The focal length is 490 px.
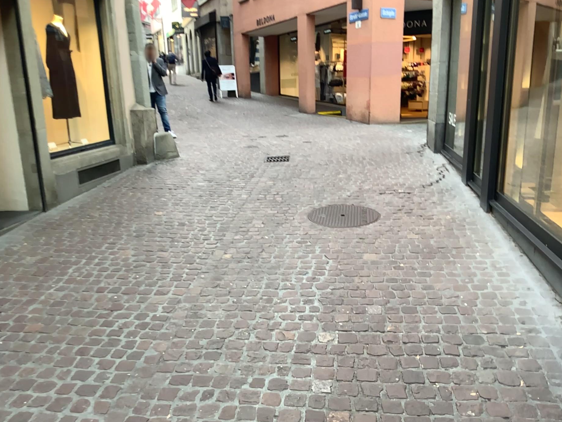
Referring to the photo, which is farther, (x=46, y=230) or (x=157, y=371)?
(x=46, y=230)

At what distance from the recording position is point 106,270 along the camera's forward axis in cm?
373

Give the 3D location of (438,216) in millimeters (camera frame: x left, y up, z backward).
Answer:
(-1459, -55, -4547)

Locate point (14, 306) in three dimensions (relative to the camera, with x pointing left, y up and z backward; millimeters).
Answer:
(1760, -632, -3195)

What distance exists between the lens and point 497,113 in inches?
172

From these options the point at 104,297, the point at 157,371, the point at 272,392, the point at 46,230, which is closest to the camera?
the point at 272,392

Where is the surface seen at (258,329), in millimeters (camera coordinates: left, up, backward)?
(131, -694, -2848)

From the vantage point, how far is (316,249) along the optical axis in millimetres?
3982

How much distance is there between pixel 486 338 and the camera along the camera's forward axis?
2.60m

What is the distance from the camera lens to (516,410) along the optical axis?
2103 mm

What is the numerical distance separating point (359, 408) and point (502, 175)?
2.97m

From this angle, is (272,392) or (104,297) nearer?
(272,392)

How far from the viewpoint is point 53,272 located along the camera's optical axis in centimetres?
371

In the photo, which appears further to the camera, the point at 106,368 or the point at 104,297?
the point at 104,297

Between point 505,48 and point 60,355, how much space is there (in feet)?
13.6

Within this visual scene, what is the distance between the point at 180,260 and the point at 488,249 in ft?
7.85

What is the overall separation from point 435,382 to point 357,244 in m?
1.81

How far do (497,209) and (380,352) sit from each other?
244 cm

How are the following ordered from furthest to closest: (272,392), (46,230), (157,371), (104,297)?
(46,230)
(104,297)
(157,371)
(272,392)

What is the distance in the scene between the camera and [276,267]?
3.68 metres

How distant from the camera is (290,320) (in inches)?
115

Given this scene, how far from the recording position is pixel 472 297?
3.03 meters

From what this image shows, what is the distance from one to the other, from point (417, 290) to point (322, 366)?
100 centimetres
